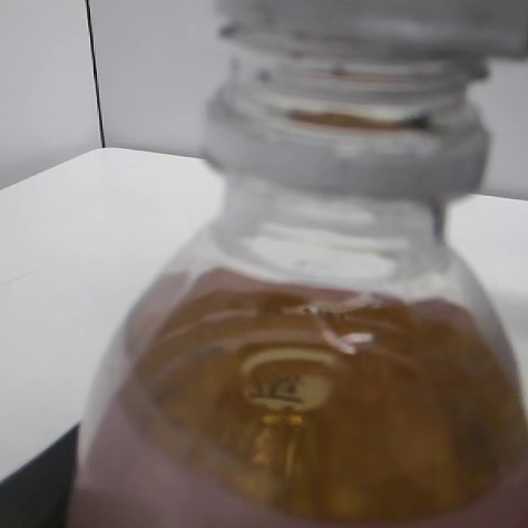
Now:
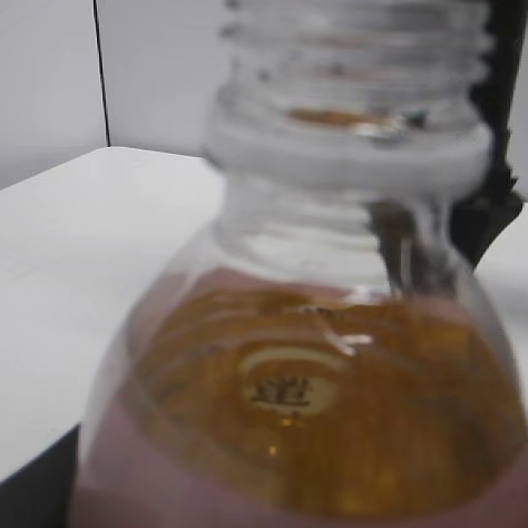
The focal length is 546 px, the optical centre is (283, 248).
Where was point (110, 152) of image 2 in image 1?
[106, 153]
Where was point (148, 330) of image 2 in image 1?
[148, 331]
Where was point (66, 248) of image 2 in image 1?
[64, 250]
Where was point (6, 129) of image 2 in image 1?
[1, 131]
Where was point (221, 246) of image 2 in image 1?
[218, 247]
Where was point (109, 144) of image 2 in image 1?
[104, 145]
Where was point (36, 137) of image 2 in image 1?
[31, 139]
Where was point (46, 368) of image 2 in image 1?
[46, 370]
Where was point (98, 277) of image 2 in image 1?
[97, 279]
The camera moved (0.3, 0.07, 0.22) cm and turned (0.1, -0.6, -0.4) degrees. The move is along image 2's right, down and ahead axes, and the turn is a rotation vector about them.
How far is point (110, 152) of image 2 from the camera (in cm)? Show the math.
Match in image 1: (106, 153)
Lens distortion: small
Corrected for the turn = (106, 153) rotated by (-0.1, 0.6, 0.4) degrees = (113, 153)
Parallax in x = 113 - 110 = 3 px, too small to triangulate
Estimated depth ≈ 70.0 cm
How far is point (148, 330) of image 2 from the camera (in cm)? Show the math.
Match in image 1: (148, 331)
Lens distortion: small
Corrected for the turn = (148, 331) rotated by (-0.1, 0.6, 0.4) degrees = (153, 331)
Parallax in x = 153 - 148 = 5 px, too small to triangulate
Estimated depth ≈ 35.4 cm
